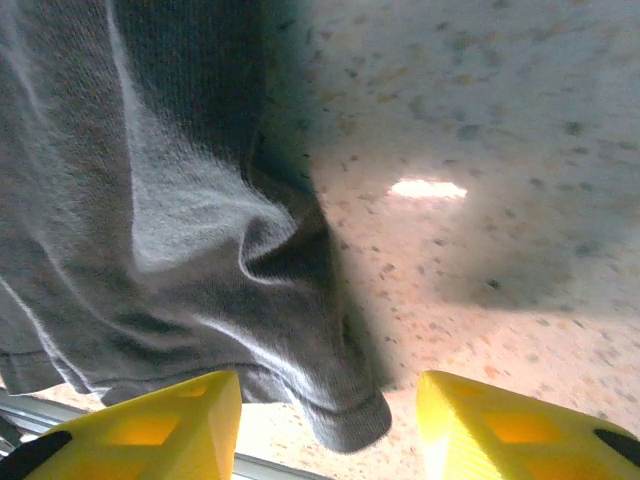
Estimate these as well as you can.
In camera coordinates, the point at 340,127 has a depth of 82 mm.
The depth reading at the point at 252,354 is 134 mm.
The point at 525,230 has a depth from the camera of 84 mm.
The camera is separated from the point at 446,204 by 86 mm.
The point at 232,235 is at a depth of 98 mm.
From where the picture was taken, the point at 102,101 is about 91 mm away.
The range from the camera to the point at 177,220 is 90 mm.
